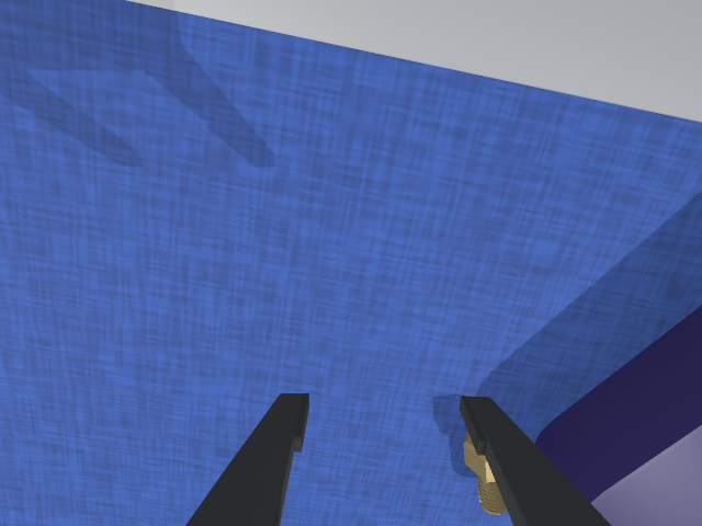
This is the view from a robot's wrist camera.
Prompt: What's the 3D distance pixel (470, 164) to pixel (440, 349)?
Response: 9.4 centimetres.

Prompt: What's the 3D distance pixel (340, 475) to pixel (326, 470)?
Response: 0.9 centimetres.

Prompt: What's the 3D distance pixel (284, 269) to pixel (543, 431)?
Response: 17.3 centimetres.

